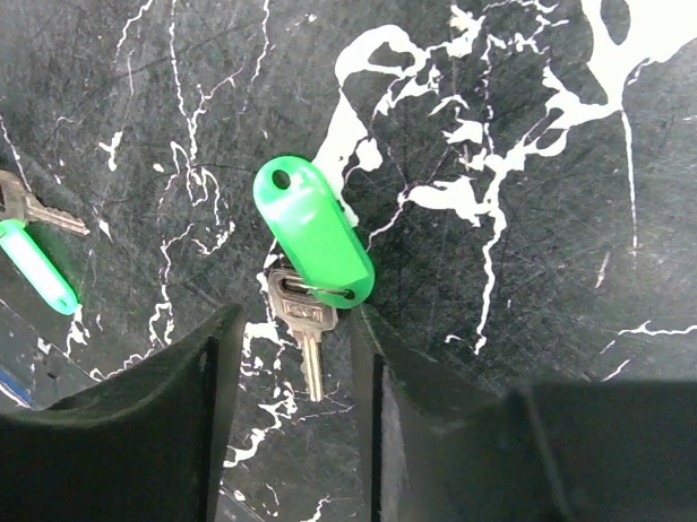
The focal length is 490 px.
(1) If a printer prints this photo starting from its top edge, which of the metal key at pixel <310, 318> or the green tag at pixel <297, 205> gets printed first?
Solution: the green tag
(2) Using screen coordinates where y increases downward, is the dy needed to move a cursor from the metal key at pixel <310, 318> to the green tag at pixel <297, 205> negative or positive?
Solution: negative
